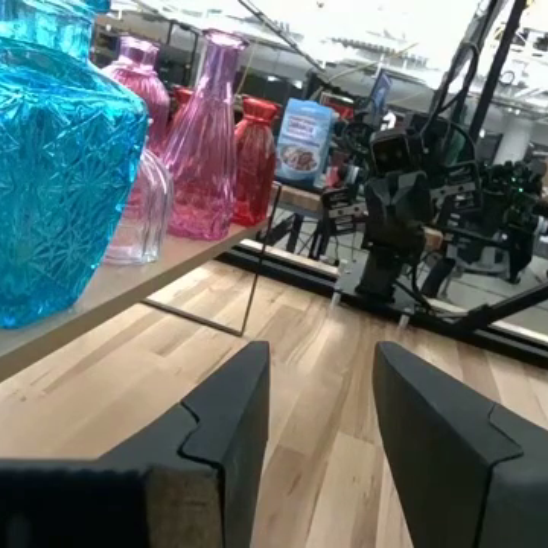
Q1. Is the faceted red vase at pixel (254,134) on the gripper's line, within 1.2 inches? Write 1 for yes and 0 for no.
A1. 0

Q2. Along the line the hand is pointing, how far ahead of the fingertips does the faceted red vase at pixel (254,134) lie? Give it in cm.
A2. roughly 34.1 centimetres

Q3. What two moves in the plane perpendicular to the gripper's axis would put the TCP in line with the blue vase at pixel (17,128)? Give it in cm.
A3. left: 9.3 centimetres, up: 4.7 centimetres

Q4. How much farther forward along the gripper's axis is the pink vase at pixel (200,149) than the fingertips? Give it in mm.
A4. roughly 279 millimetres

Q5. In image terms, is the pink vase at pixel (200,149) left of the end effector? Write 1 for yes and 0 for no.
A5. 1

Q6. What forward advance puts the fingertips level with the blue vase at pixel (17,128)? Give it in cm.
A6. roughly 6.2 centimetres

